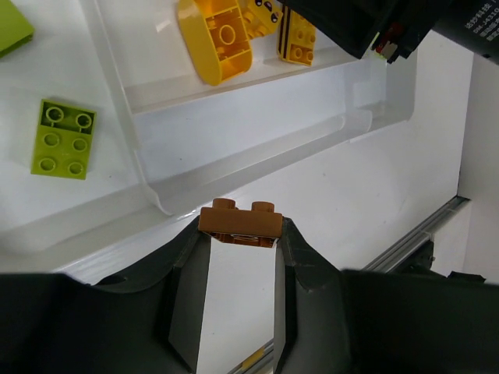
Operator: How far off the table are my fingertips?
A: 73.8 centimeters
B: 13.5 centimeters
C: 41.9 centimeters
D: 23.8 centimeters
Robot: B
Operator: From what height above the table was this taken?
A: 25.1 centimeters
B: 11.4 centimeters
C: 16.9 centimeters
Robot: A
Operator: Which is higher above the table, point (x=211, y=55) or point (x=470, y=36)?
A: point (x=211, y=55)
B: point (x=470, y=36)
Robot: B
